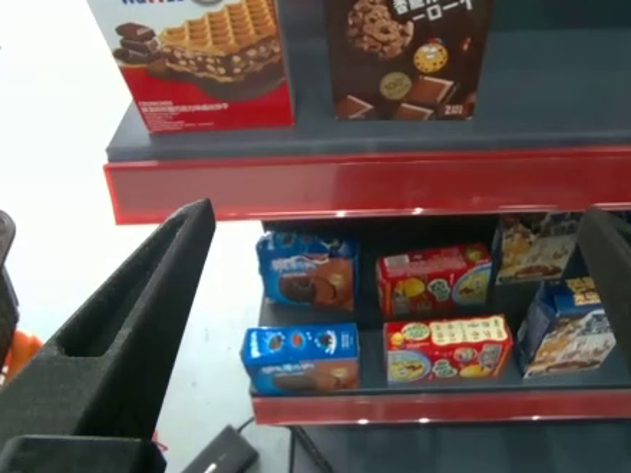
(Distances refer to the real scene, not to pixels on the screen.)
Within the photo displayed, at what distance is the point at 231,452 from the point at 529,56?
93.3 centimetres

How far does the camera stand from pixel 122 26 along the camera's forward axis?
24.5 centimetres

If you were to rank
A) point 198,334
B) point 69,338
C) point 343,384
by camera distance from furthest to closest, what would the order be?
point 198,334 → point 343,384 → point 69,338

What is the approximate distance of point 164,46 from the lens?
9.92 inches

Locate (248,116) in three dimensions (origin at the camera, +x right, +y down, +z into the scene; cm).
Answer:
(-3.8, -7.0, 28.1)

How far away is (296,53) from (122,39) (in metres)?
0.121

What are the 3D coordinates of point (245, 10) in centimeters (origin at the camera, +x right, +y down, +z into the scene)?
(-3.3, -11.1, 23.5)

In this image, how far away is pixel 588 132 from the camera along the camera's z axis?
264 millimetres

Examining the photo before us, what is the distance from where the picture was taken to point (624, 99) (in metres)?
0.283

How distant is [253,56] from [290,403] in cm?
42.8

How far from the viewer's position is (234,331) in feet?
4.056

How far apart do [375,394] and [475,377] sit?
12.3cm

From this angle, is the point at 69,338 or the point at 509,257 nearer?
the point at 69,338

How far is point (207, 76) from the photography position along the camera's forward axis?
0.263 meters

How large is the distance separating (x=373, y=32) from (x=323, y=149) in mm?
69

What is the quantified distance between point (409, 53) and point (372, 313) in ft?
1.415

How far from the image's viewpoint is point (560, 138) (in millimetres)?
264

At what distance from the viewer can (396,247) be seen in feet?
2.058

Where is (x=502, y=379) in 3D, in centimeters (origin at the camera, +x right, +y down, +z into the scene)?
(22.6, 17.2, 54.0)

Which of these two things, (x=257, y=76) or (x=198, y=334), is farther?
(x=198, y=334)

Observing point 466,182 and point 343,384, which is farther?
point 343,384

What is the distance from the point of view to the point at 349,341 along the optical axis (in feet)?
1.703

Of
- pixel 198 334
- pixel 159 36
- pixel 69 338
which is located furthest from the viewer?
pixel 198 334
